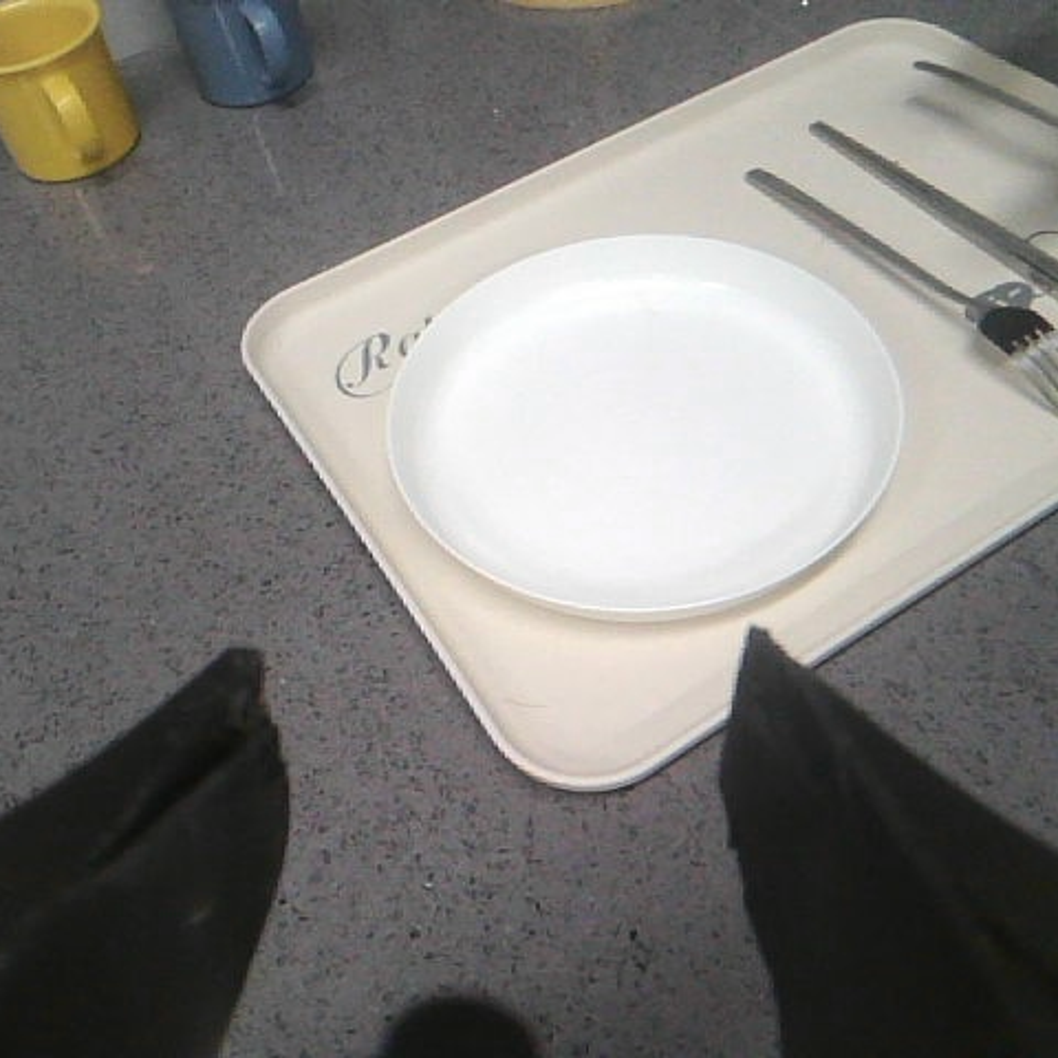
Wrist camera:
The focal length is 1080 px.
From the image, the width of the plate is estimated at 182 mm.
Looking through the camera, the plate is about 406 mm away.
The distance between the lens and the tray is 338 mm.
